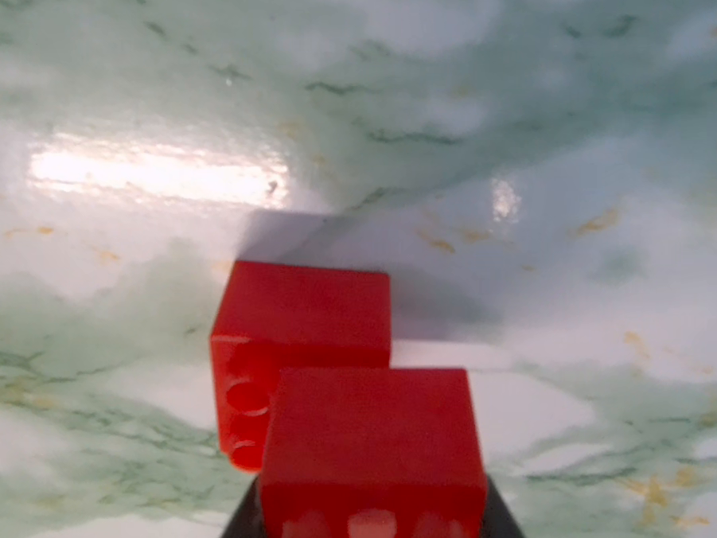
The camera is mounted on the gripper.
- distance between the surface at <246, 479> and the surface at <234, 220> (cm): 7.8
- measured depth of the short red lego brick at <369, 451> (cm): 7.7
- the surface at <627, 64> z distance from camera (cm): 8.2
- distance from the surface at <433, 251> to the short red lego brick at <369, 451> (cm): 3.9
